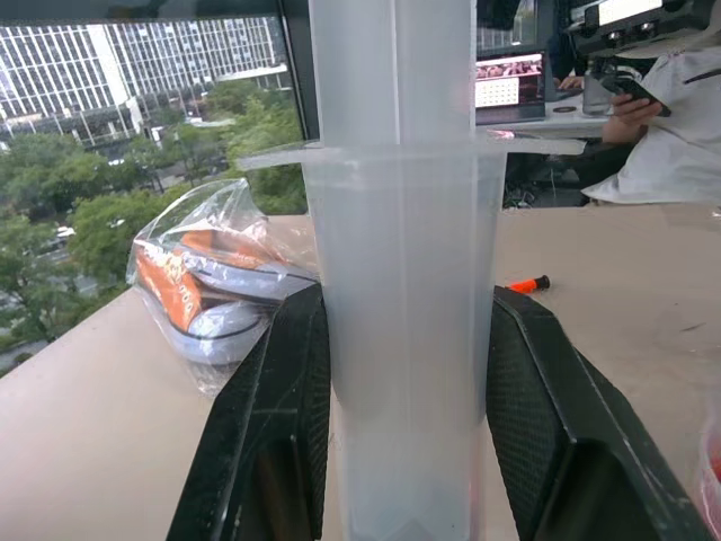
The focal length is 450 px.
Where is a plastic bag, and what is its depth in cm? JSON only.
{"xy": [214, 282], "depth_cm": 36.3}
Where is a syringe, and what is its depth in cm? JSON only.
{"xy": [399, 282], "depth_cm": 7.8}
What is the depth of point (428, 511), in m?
0.093
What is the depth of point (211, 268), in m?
0.367
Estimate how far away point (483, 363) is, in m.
0.085
